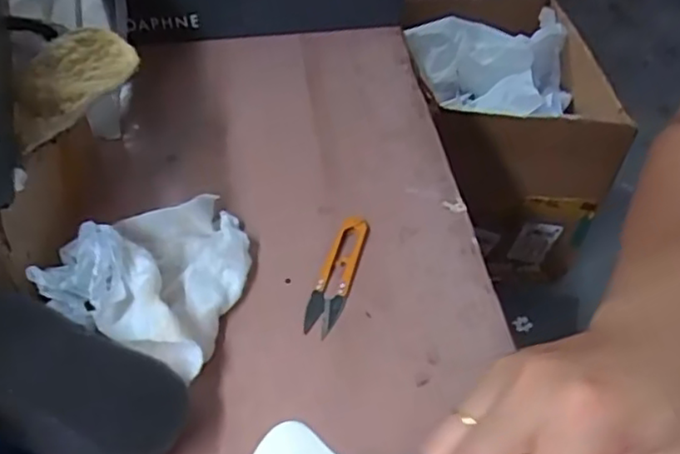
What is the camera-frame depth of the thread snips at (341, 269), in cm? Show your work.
Edges: (353, 217), (307, 335)
Real size across the line of sight: about 8.9 cm
Apparent size = sqrt((353 - 307)^2 + (335 - 217)^2) = 127 px
Focal length: about 650 px
Depth = focal length * real size / apparent size = 650 * 8.9 / 127 = 45.6 cm
